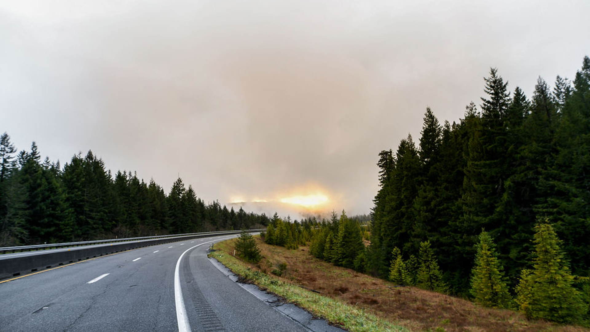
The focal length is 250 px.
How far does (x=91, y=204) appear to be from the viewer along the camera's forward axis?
50.1 m

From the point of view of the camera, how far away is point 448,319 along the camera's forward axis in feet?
48.7

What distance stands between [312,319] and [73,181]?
5969 cm

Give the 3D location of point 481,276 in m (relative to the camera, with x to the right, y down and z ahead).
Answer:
(15.64, 9.29, 21.17)

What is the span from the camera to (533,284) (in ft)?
51.7

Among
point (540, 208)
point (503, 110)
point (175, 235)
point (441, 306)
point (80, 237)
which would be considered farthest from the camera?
point (175, 235)

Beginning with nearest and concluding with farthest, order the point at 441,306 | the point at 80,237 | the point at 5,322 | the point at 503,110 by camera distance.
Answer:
the point at 5,322, the point at 441,306, the point at 503,110, the point at 80,237

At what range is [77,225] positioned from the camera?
4575 cm

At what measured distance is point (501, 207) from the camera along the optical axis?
23438mm

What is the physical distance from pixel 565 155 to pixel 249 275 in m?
27.5

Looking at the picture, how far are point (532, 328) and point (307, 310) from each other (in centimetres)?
1570

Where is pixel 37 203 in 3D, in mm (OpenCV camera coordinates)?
(-38346, 5524, 37562)

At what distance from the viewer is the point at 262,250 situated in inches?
1948

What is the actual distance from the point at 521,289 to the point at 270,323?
20536mm

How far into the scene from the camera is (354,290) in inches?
1030

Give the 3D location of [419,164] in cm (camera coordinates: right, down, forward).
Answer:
(1788, -24, 3612)

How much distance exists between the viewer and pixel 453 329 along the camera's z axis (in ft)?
41.7

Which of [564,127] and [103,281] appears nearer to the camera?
[103,281]

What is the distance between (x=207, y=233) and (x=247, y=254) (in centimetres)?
4647

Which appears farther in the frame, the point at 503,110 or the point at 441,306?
the point at 503,110

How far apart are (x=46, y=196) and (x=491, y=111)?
61.8 metres

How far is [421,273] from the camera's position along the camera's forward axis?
29797mm

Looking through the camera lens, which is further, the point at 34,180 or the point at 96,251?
the point at 34,180
